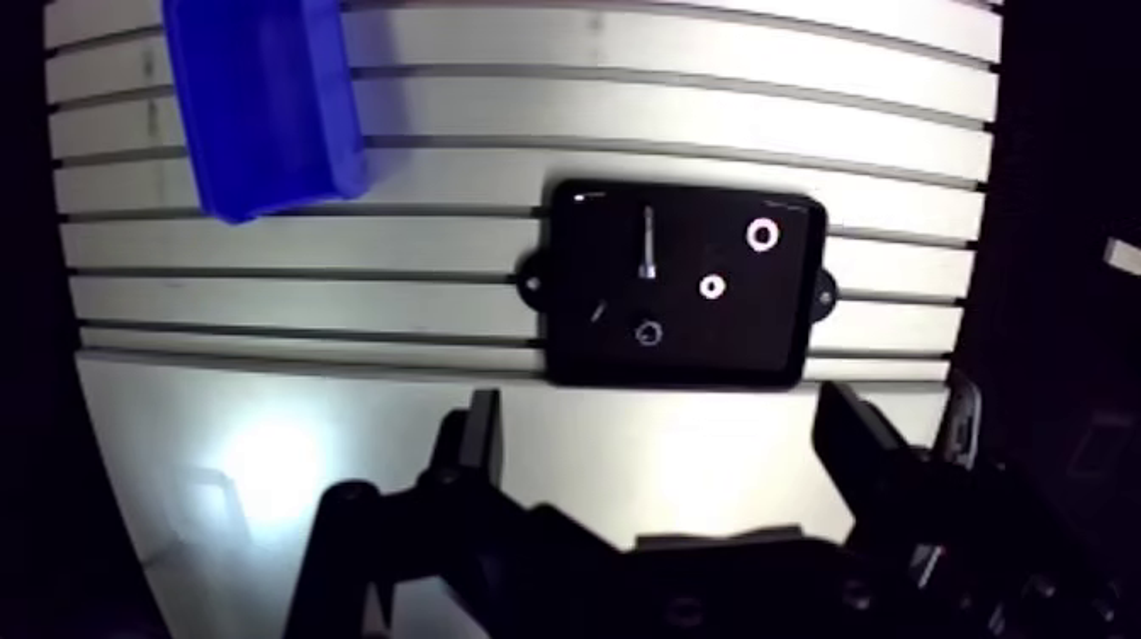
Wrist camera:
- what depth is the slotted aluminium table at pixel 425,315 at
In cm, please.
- 48.8cm
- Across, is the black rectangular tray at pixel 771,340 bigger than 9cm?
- yes
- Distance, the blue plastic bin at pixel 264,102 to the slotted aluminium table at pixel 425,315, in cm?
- 20.4cm
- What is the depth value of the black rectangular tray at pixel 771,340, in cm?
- 48.3cm
